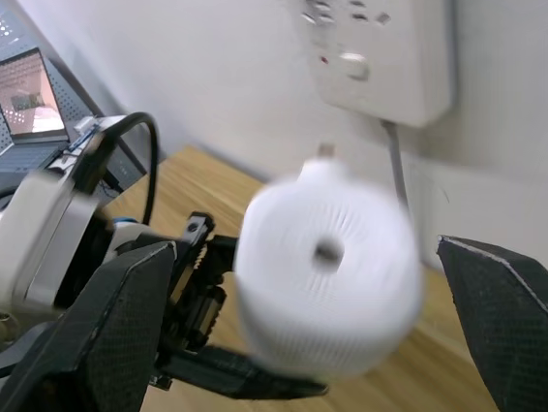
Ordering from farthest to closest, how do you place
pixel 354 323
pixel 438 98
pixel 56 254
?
1. pixel 438 98
2. pixel 56 254
3. pixel 354 323

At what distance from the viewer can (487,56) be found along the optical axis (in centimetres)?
18.8

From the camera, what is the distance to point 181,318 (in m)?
0.17

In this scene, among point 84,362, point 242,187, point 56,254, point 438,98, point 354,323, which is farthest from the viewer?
point 242,187

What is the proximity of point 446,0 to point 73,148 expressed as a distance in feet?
3.19

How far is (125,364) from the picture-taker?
0.238ft

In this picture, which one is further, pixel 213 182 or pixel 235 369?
pixel 213 182

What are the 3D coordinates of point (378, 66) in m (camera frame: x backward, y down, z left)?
(-0.190, -0.070, -0.052)

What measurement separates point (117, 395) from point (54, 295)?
84 millimetres

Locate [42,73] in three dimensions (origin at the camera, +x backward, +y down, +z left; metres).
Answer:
(-0.971, -0.341, 0.596)

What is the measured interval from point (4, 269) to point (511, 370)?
5.98 inches

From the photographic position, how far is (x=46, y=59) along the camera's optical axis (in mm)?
993

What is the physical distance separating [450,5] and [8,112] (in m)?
1.20

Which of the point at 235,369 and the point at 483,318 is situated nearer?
the point at 483,318

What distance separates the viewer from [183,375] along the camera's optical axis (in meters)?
0.16

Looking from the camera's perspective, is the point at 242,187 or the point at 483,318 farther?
the point at 242,187

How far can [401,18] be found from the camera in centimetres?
16.4

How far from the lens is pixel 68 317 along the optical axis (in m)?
0.07

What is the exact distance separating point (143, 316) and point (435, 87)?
0.17m

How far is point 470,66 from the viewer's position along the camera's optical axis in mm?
198

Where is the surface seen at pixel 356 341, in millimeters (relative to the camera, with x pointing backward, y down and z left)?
(-99, 36, -22)

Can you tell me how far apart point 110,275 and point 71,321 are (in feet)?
0.04

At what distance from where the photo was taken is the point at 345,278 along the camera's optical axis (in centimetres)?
10.5
